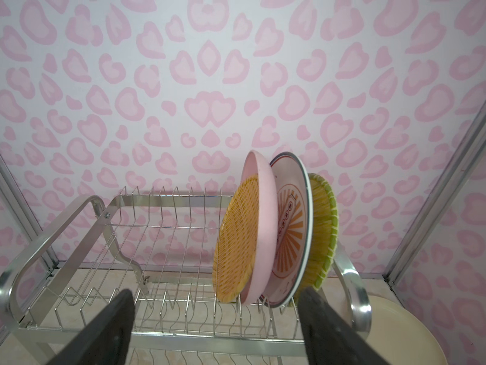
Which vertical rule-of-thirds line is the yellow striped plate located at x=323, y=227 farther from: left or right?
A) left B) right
A) left
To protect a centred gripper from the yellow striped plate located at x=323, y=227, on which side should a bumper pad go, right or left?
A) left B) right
B) right
